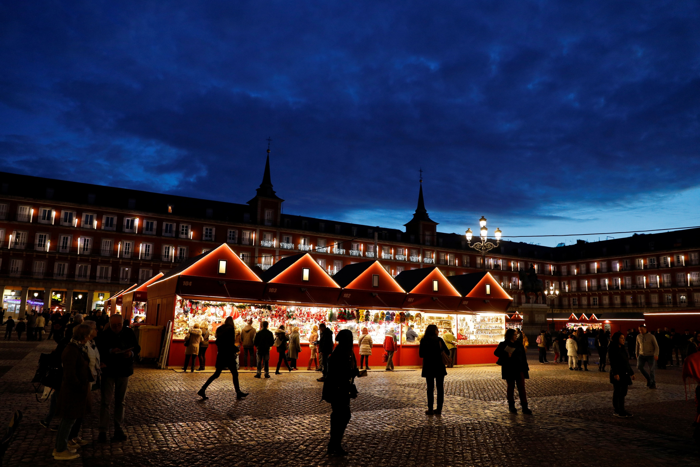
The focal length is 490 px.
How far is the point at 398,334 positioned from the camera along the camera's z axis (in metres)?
22.4

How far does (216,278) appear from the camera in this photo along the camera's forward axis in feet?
63.3

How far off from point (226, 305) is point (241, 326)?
101 cm

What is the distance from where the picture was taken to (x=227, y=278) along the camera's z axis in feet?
64.0

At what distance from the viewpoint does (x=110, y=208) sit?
185 feet

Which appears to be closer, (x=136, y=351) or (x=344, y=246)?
(x=136, y=351)

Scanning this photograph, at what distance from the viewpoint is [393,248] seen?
72.9m

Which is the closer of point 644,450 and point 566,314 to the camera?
point 644,450

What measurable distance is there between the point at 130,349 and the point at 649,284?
8032 centimetres

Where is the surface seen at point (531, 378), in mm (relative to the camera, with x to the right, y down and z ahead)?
(6502, 5212, 17672)

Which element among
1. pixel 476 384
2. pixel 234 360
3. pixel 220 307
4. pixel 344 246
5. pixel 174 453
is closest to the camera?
pixel 174 453

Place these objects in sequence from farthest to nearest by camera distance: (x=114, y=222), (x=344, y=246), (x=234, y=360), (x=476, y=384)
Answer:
(x=344, y=246), (x=114, y=222), (x=476, y=384), (x=234, y=360)

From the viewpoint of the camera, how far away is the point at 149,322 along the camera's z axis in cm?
2331

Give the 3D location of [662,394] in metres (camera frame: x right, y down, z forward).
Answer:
(8.94, 4.59, 14.09)

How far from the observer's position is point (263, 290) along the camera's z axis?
20.1 m

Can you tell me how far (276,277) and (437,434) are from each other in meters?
12.9

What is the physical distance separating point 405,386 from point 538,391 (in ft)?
12.6

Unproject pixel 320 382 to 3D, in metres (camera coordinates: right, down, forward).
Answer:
(-0.93, 4.69, 15.47)

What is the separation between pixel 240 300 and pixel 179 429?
11.2 m

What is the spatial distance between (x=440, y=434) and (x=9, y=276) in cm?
5644

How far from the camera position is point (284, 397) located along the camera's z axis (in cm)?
1213

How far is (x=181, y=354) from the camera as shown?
18391mm

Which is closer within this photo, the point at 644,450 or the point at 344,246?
the point at 644,450
